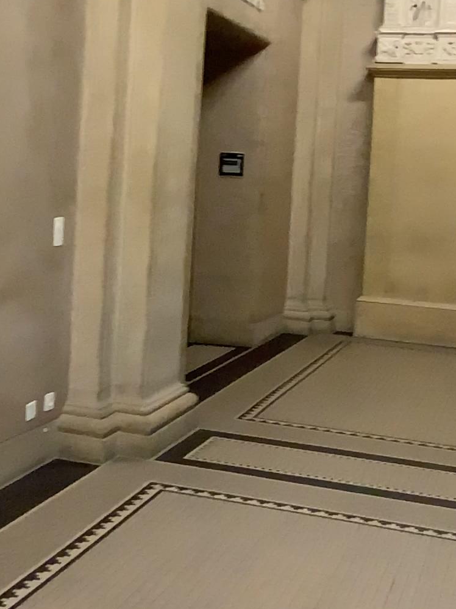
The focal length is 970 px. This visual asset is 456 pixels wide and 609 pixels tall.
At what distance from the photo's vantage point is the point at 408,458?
5119mm

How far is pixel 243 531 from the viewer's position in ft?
13.7

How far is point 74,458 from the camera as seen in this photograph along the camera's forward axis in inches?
196

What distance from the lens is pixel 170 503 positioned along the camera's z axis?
445 centimetres

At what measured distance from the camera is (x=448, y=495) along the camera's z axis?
4743 millimetres
